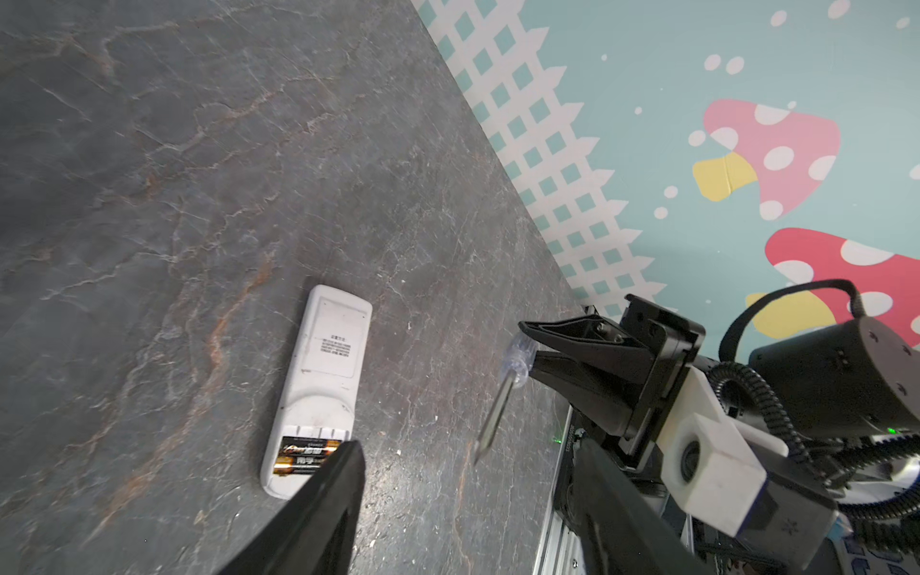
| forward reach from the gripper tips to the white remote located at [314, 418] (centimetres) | 11.2 |
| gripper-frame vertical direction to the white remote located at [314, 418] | down |
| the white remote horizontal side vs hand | left |
